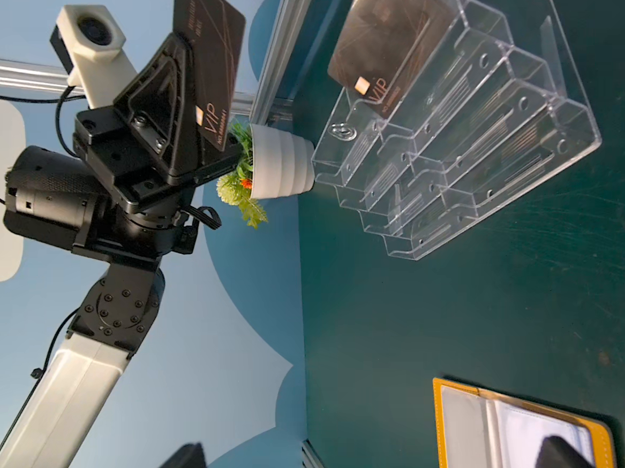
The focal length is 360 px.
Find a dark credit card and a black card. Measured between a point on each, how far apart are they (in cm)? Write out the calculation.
Dark credit card: pixel (399, 18), depth ≈ 21.1 cm
Black card: pixel (206, 20), depth ≈ 20.6 cm
Difference in the image plane ≈ 11.1 cm
Depth difference = 21.1 - 20.6 = 0.5 cm
Total distance = √(difference in the image plane² + depth difference²) = √(11.1² + 0.5²) = 11.1 cm
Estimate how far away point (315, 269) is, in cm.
70.0
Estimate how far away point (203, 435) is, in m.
0.76
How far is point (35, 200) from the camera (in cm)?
28.9
